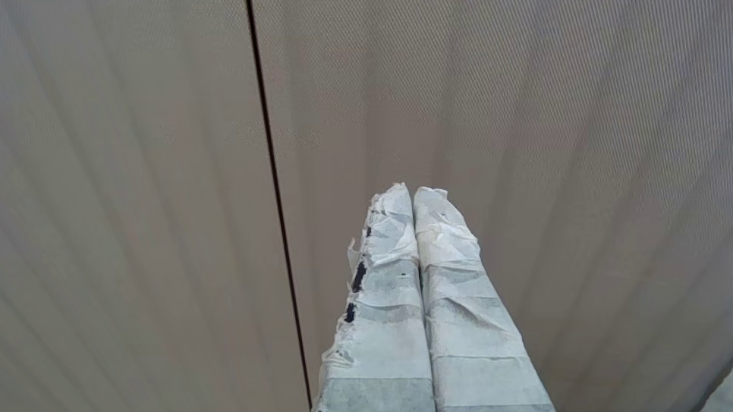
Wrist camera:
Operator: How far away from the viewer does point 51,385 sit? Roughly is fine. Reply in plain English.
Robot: Measured from the camera, point 51,385 is 50 cm away.
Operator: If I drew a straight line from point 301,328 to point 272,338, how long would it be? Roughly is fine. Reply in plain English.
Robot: A straight line from point 301,328 to point 272,338 would be 3 cm long.
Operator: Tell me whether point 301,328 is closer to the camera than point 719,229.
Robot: No.
